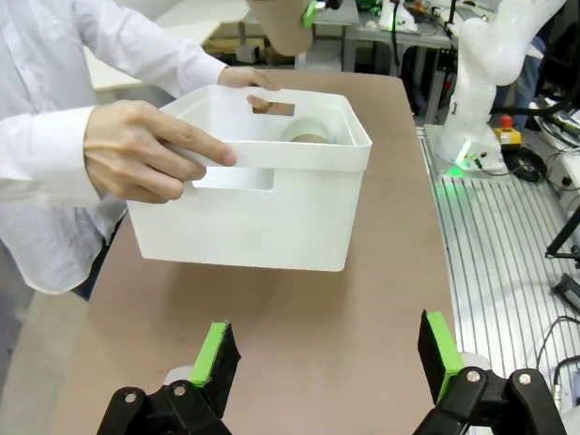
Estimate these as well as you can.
[request] distance camera the basket at x=265, y=214
No need to be exact.
[reply] 13 inches
[request] distance camera point x=74, y=134
No need to be exact.
[reply] 9 inches
[request] distance camera point x=211, y=293
No need to be exact.
[reply] 20 inches
[request] distance camera point x=239, y=16
No need to be exact.
[reply] 68 inches
[request] distance camera point x=564, y=262
No need to be exact.
[reply] 27 inches
[request] distance camera point x=406, y=18
No need to be exact.
[reply] 66 inches
[request] Am I right that point x=548, y=169 is closer to the camera than point x=302, y=301, or not? Answer yes or no.
[reply] No
